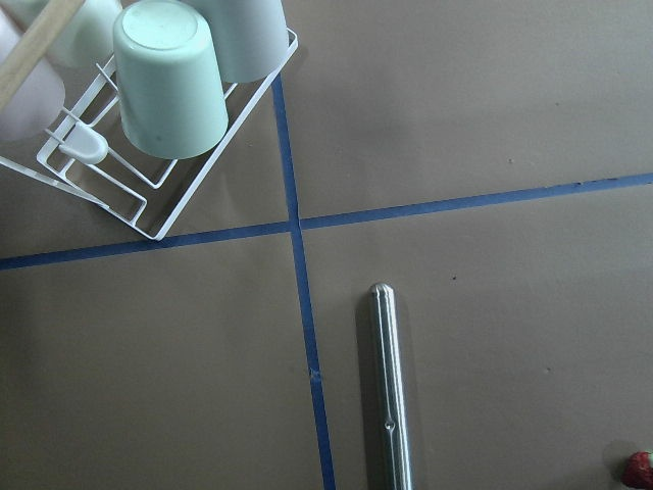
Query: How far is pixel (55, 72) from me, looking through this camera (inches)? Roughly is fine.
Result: Around 14 in.
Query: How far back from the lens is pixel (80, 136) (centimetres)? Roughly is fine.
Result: The depth is 27 cm.
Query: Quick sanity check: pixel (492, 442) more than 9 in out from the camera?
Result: Yep
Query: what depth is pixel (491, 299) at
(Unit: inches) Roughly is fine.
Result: Looks like 17 in.
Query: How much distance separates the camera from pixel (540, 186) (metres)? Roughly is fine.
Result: I'd estimate 0.44 m.
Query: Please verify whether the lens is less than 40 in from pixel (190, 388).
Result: Yep
